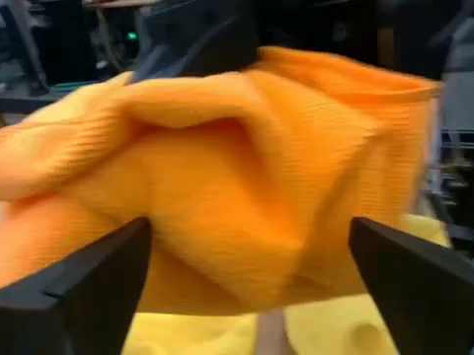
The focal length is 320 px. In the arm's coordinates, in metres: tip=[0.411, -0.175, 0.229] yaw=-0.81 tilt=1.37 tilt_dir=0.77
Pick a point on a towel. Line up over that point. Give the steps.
Towel: pixel (229, 177)
Spot straight below the gripper: (251, 236)
Offset right in the image: about -0.007 m
Offset up in the image: about 0.009 m
Image right, in the arm's axes = (cos(yaw), sin(yaw)) = (cos(-0.81), sin(-0.81)) = (0.689, -0.724)
Image up, in the arm's axes = (-sin(yaw), cos(yaw)) = (0.724, 0.689)
Move = offset right * image right + offset up * image up = -0.007 * (0.689, -0.724) + 0.009 * (0.724, 0.689) = (0.002, 0.011) m
Target = tip + move = (0.411, -0.175) + (0.002, 0.011) = (0.413, -0.164) m
Length of the move = sqrt(0.002^2 + 0.011^2) = 0.011 m
Lined up already (within 0.02 m)? 0.011 < 0.02, so yes
